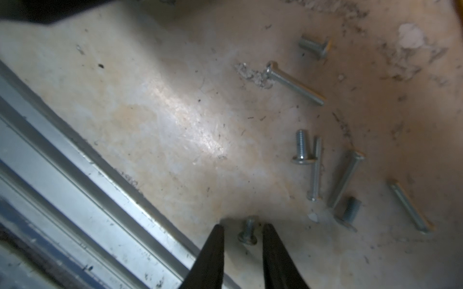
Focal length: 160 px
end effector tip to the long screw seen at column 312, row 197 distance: 5 centimetres
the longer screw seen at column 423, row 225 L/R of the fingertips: Right
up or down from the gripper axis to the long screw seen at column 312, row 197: Up
